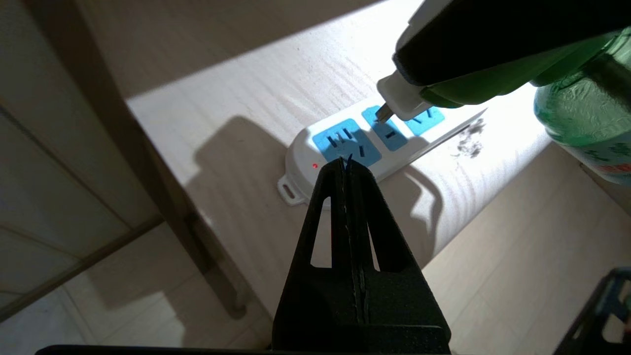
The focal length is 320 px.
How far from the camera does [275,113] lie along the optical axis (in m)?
0.248

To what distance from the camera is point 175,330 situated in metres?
0.831

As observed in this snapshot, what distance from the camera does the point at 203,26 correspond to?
0.272 m

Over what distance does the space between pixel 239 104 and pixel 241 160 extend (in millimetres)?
50

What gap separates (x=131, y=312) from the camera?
81.6 cm

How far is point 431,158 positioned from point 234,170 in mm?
162

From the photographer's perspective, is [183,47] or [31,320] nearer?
[183,47]

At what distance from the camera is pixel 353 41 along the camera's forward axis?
1.022ft

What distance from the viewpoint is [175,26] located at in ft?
0.872

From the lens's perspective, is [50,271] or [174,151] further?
[50,271]

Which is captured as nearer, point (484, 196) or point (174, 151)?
point (174, 151)

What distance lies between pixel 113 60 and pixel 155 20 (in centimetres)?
5.4

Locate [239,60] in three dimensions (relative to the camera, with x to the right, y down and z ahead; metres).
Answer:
(-0.064, -0.101, 0.264)

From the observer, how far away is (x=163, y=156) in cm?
21.1

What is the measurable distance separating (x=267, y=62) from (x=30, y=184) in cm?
42.4

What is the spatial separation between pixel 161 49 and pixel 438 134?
0.226m

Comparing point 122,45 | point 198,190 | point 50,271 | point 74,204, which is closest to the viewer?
point 198,190

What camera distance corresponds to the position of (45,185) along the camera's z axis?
470mm

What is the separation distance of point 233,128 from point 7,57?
0.873ft

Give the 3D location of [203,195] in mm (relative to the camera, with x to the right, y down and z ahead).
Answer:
(-73, 8, 205)

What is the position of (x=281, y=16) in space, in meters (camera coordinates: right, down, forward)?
(-0.034, -0.158, 0.302)

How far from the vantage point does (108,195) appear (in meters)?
0.600

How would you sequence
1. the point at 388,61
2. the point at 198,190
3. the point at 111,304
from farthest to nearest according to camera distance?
the point at 111,304 → the point at 388,61 → the point at 198,190
